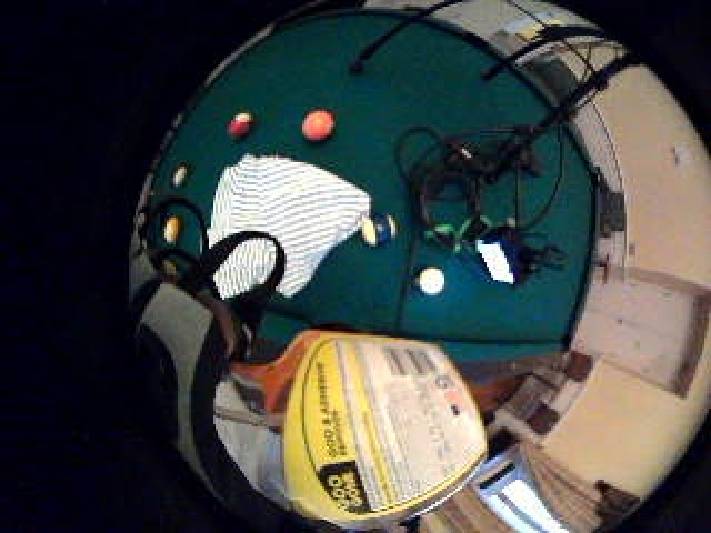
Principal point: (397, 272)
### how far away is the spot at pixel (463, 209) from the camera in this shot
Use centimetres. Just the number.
36.9

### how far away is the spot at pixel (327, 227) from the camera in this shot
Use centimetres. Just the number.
25.5

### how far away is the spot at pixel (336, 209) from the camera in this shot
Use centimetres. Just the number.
24.2

